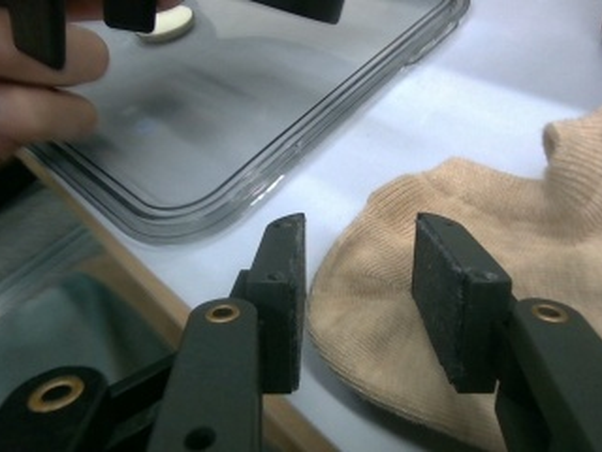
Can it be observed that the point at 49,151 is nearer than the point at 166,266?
No

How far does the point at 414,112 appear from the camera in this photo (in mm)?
156

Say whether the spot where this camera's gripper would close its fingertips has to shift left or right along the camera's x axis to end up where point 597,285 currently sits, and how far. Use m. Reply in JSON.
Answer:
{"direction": "right", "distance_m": 0.045}

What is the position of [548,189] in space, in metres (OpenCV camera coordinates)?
(0.058, -0.009, 0.091)

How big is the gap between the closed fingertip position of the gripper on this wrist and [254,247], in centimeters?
3.5

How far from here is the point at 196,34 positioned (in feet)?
0.775

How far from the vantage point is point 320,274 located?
9.6 cm

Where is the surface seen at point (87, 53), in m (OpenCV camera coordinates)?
(-0.070, -0.057, 0.139)

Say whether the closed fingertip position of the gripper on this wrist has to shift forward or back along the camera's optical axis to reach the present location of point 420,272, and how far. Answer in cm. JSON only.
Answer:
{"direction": "back", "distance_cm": 2.6}

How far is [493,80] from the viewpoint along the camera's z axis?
0.160 meters

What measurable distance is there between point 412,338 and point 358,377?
1.4 cm

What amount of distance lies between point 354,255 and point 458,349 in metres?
0.035

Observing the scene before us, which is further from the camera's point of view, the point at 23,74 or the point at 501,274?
the point at 23,74

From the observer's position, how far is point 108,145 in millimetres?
180

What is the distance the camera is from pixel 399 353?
81 mm

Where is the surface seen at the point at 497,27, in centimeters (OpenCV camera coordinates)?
(9.2, -9.3, 18.4)

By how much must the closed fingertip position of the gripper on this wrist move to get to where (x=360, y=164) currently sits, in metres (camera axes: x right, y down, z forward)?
(0.005, -0.028, 0.032)

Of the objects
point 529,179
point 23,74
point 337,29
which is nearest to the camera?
point 529,179

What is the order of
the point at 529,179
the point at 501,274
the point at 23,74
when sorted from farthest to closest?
the point at 23,74, the point at 529,179, the point at 501,274

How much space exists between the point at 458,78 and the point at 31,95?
0.154 m

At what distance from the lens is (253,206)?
0.464 feet

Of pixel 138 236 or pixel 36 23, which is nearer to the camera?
pixel 36 23

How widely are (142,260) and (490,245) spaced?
106 mm

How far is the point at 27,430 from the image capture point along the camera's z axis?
0.165ft

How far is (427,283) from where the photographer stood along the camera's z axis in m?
0.081

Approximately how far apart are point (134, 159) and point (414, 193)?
11.8 centimetres

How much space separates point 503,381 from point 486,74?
13.9cm
